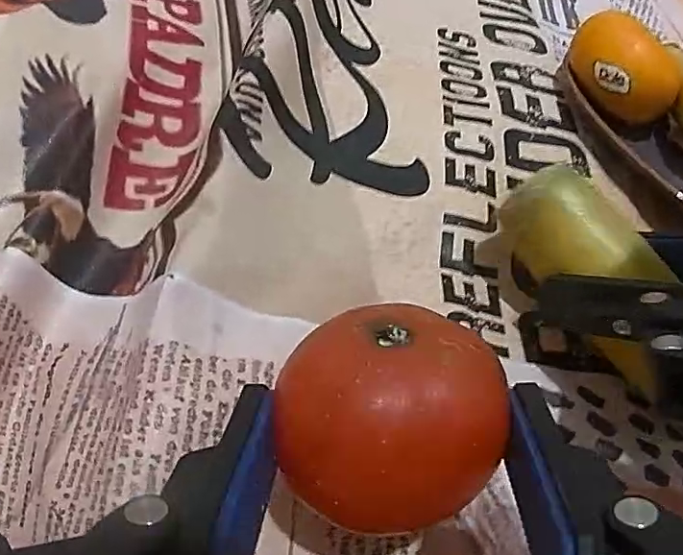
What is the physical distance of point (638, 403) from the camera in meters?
0.189

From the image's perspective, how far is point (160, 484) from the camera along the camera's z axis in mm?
140

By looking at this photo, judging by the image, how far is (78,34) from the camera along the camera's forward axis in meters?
0.214

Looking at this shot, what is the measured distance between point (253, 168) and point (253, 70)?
46 mm

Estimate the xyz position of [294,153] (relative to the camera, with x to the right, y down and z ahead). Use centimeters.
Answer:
(-1.8, -4.8, 22.4)

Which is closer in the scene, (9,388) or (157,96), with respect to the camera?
(9,388)

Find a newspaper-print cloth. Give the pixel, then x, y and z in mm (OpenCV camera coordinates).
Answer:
[106,205], at (-86, -25, 201)

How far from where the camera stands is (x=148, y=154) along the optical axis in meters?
0.218

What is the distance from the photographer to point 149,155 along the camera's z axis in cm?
21.8

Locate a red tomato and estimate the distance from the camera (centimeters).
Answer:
(390, 419), 10.1 centimeters

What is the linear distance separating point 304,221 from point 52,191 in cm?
9.1

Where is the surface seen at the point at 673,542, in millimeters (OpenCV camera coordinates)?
(44, 37, 65)

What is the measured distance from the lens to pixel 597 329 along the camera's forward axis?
0.162 metres

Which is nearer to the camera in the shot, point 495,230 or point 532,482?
point 532,482

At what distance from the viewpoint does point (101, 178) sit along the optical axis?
199mm

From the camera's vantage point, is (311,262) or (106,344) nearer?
(106,344)

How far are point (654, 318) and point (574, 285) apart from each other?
3.9 cm

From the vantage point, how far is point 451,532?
149mm

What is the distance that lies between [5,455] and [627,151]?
0.877ft
